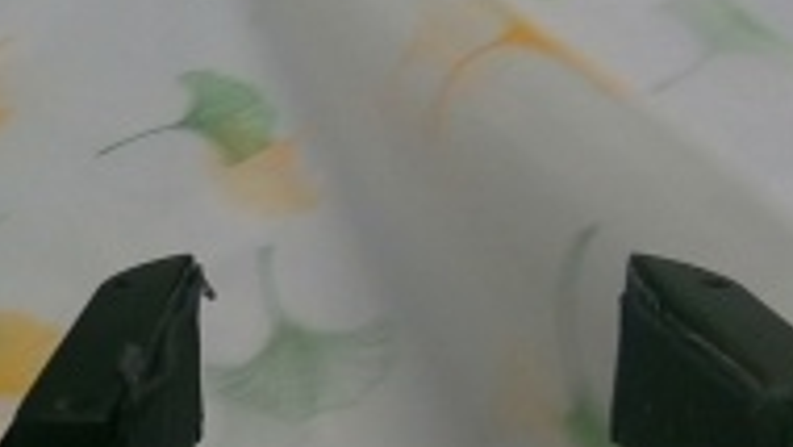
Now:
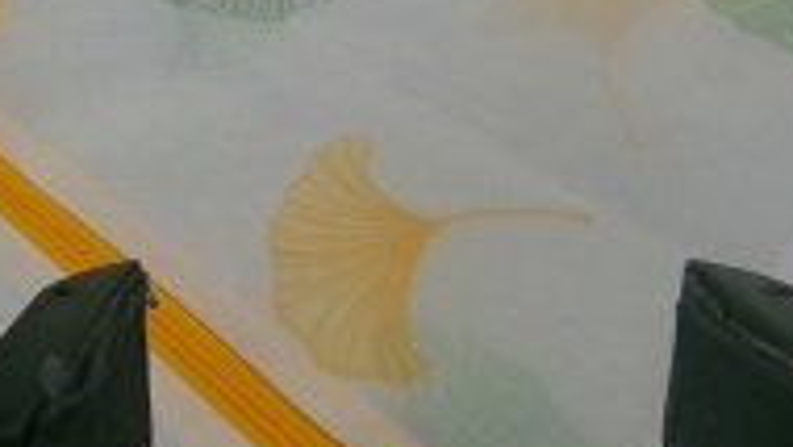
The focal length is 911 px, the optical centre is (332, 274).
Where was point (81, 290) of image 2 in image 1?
on the gripper
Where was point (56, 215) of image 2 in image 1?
out of view
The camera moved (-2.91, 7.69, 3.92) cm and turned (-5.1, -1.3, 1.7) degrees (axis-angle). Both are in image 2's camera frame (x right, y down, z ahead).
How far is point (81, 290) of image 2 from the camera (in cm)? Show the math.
Match in image 1: it moves with the camera, so can't triangulate
Depth ≈ 9.3 cm
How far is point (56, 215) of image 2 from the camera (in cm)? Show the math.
Match in image 1: out of view, so can't triangulate
Depth ≈ 19.1 cm
